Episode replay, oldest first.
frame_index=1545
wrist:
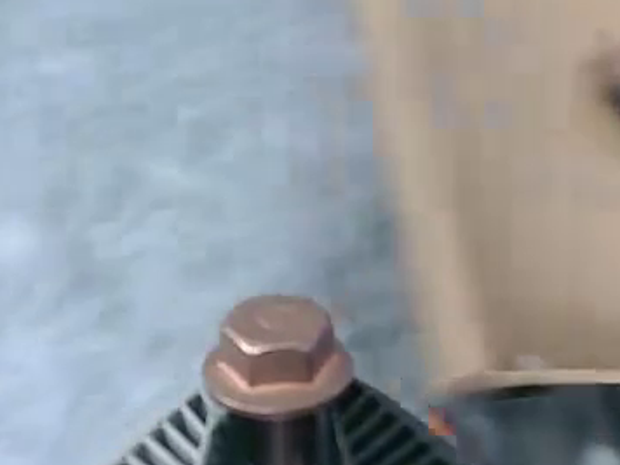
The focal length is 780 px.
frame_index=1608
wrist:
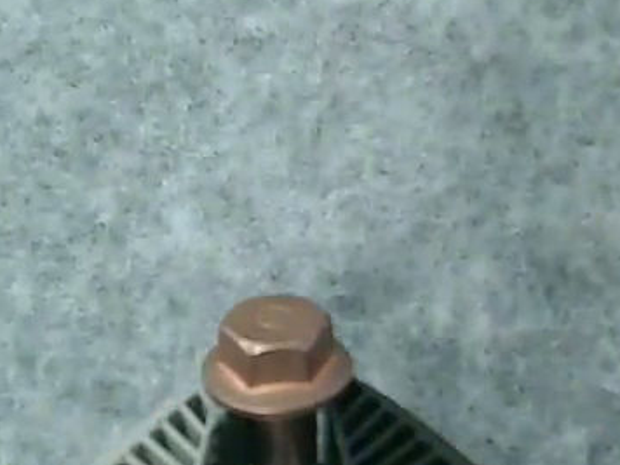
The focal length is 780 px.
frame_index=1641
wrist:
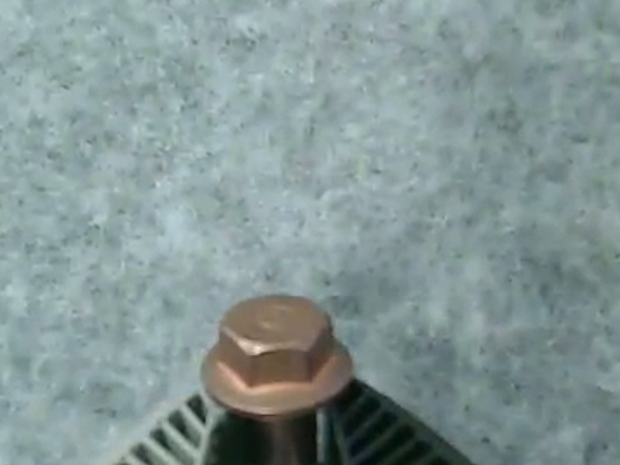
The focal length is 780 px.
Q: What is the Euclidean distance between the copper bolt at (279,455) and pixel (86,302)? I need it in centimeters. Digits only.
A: 5.7
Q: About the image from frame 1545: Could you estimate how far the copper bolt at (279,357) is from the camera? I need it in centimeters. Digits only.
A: 11.2
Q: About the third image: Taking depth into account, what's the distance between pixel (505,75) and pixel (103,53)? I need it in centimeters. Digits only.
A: 8.4
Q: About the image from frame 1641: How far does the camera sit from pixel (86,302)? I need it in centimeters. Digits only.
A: 15.4
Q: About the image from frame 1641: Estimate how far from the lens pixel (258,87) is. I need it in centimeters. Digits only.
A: 16.6
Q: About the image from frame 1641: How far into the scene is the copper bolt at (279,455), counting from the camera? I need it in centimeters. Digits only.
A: 11.7
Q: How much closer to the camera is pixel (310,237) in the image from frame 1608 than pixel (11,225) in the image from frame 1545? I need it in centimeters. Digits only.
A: 8.0
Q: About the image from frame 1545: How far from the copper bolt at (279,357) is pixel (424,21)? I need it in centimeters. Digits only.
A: 18.2
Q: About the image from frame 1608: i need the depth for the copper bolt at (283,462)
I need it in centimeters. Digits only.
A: 11.7
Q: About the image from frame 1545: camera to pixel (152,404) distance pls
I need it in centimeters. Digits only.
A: 21.5
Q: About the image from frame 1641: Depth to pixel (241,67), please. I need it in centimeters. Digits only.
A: 16.7
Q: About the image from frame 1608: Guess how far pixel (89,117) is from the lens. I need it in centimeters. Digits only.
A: 16.2
